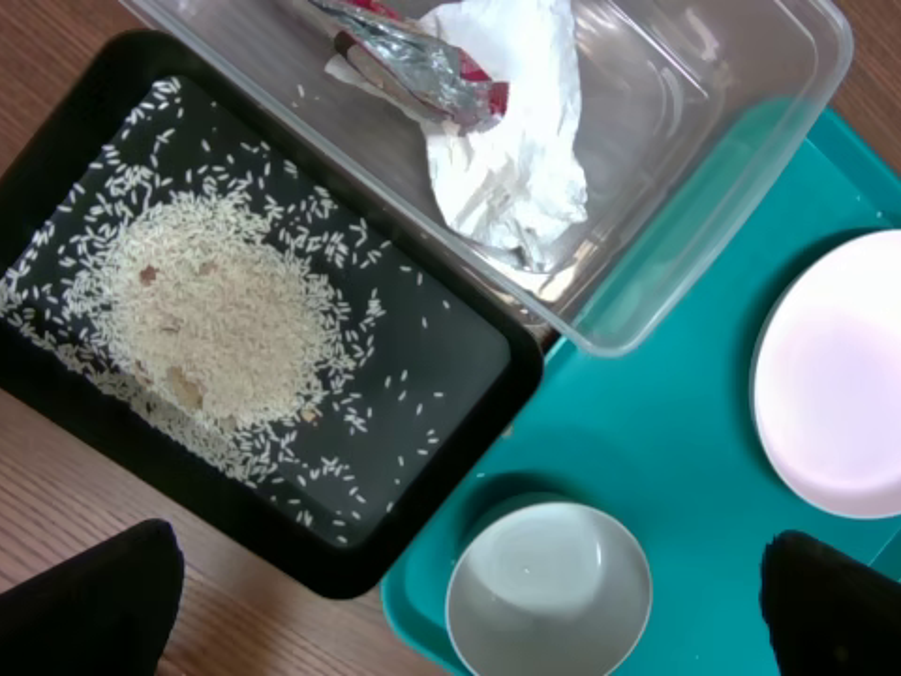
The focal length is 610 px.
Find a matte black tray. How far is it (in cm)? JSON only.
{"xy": [438, 350], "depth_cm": 36.2}
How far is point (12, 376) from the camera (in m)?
0.33
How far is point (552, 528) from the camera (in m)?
0.38
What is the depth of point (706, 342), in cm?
38.5
